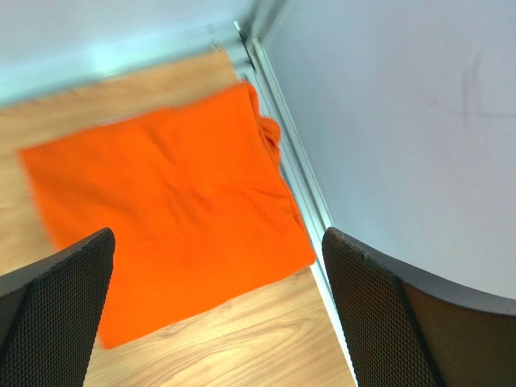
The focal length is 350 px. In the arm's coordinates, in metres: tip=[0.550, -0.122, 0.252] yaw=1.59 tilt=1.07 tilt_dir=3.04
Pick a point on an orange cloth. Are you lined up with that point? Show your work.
Orange cloth: pixel (165, 176)
Going straight down, the gripper lands at: (178, 243)
Offset right in the picture ≈ -0.015 m
Offset up in the picture ≈ 0.068 m
Picture right, in the arm's axes = (cos(yaw), sin(yaw)) = (cos(1.59), sin(1.59)) = (-0.019, 1.000)
Picture up, in the arm's axes = (-sin(yaw), cos(yaw)) = (-1.000, -0.019)
Move = offset right × picture right + offset up × picture up = -0.015 × (-0.019, 1.000) + 0.068 × (-1.000, -0.019) = (-0.068, -0.016) m
Target = tip + move = (0.550, -0.122) + (-0.068, -0.016) = (0.482, -0.138) m
Distance to move = √((-0.068)² + (-0.016)²) = 0.070 m
Lined up (within 0.02 m)? 0.070 ≥ 0.02, so no
